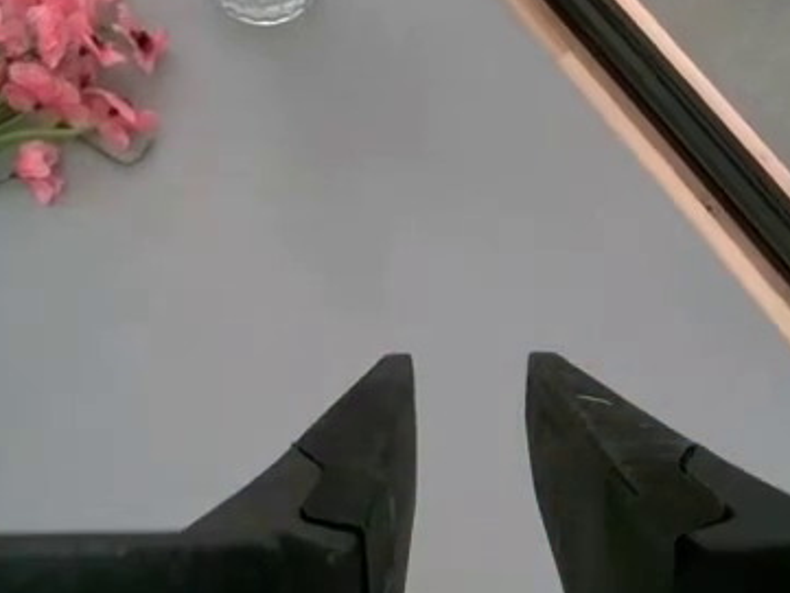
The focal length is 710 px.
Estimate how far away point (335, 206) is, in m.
0.350
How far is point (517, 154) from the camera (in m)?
0.366
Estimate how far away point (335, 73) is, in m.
0.372
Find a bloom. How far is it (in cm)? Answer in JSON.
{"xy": [40, 156], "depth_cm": 33.1}
